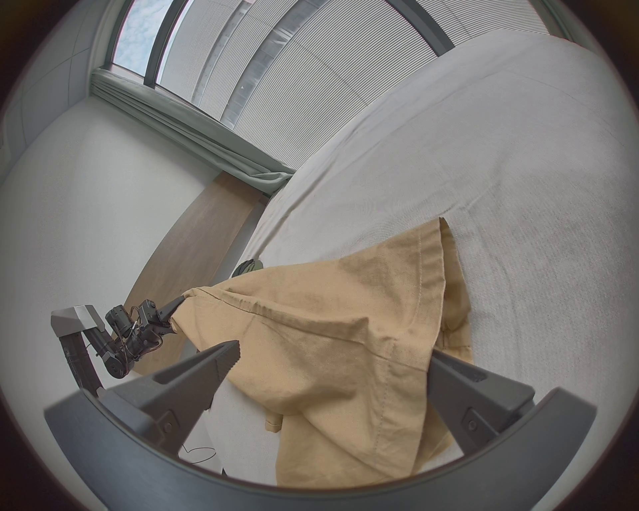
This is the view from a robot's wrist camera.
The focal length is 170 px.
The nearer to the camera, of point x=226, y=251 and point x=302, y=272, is point x=302, y=272.
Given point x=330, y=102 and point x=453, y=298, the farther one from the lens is point x=330, y=102.
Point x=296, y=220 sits 51.0 cm from the camera.
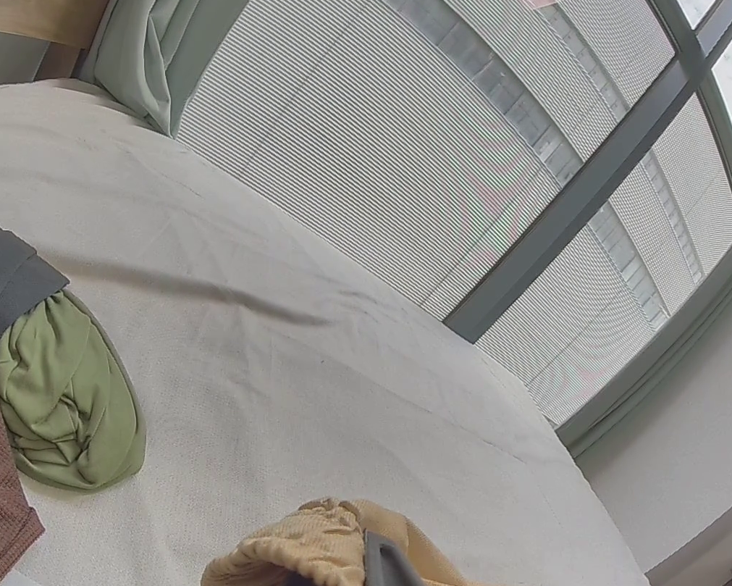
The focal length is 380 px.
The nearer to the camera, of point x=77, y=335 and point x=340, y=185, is point x=77, y=335.
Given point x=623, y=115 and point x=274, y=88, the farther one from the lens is point x=623, y=115.
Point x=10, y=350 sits 17.1 cm from the camera.
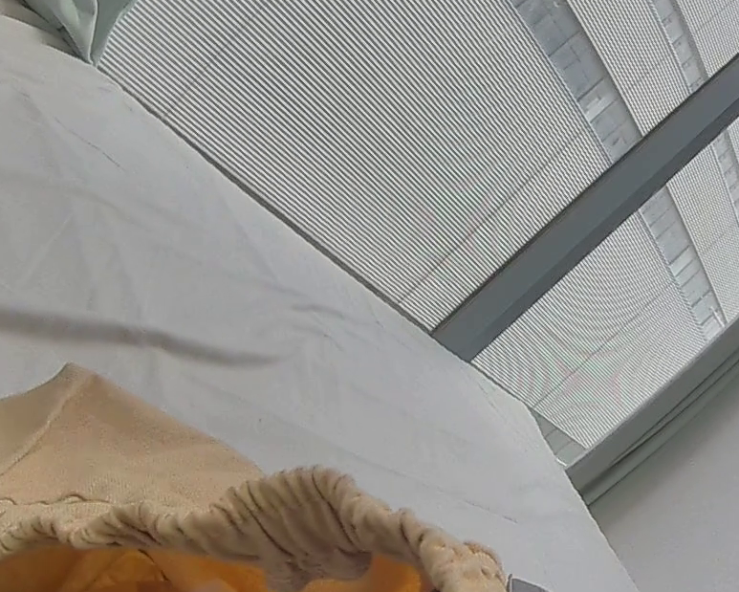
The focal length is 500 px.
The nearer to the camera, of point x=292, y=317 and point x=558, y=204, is point x=292, y=317.
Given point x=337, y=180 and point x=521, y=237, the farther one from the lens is point x=521, y=237.
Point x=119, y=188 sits 68.2 cm from the camera.
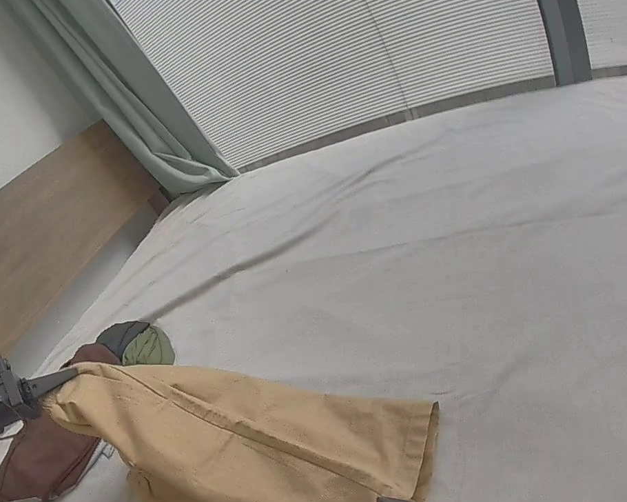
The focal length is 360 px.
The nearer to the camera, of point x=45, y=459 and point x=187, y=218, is point x=45, y=459.
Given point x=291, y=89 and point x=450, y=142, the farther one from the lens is point x=291, y=89.
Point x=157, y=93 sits 122.6 cm from the camera.
